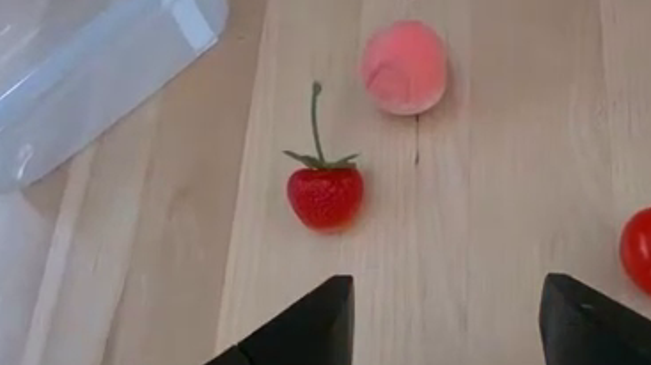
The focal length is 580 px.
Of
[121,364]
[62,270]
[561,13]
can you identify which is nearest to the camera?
[561,13]

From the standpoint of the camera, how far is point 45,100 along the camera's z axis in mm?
242

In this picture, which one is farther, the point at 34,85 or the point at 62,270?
the point at 62,270

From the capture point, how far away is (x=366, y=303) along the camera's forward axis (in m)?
0.194

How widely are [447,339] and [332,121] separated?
9.6 centimetres

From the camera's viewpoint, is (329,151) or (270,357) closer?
(270,357)

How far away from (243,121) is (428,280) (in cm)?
10.7

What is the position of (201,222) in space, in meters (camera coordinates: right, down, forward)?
(-0.049, 0.016, 0.237)

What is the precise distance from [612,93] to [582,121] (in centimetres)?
1.4

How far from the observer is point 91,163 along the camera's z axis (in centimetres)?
27.6

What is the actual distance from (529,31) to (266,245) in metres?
0.126

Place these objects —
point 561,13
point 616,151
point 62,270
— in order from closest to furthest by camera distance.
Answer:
1. point 616,151
2. point 561,13
3. point 62,270

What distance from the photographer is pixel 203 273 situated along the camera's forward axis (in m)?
0.227

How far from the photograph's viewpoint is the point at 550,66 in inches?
7.73

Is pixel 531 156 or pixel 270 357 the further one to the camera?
pixel 531 156

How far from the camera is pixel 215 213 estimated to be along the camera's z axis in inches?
9.26

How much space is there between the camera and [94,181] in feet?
0.888

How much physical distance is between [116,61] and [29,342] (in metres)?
0.122

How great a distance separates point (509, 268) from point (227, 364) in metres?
0.127

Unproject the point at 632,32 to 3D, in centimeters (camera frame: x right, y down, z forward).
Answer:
(10.6, -5.2, 18.8)

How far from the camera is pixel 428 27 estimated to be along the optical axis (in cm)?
20.4

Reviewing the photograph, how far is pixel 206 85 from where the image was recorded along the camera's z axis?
26.3cm

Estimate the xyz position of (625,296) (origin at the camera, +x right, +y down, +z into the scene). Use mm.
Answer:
(89, 34, 160)
